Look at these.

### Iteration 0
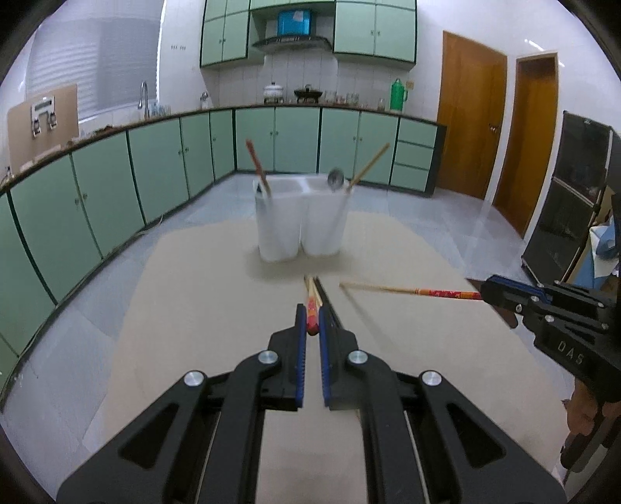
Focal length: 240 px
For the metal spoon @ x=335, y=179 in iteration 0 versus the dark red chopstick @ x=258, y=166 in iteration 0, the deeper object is the metal spoon.

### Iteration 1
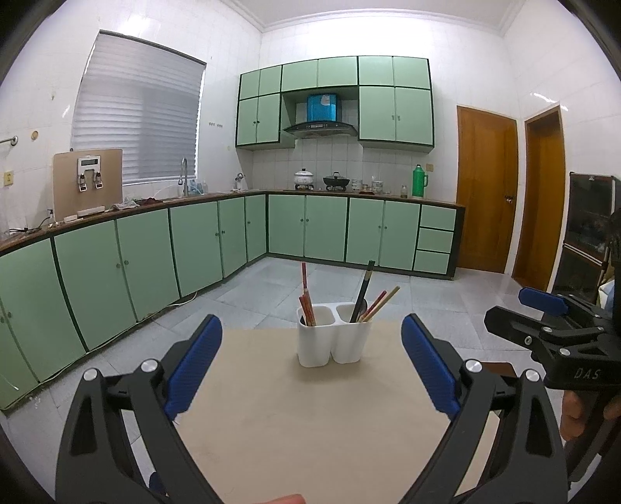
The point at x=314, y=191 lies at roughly 2.471 m from the camera.
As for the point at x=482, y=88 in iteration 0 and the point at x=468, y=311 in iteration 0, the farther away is the point at x=482, y=88 in iteration 0.
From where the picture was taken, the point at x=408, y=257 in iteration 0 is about 0.415 m away.
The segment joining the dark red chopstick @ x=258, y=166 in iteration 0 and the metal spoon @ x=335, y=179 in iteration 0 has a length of 0.157 m.
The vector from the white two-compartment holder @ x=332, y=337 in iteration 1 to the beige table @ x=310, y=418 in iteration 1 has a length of 0.167 m.
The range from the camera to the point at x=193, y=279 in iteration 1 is 1.694 m.
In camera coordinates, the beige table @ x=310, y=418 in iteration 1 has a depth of 0.335 m.
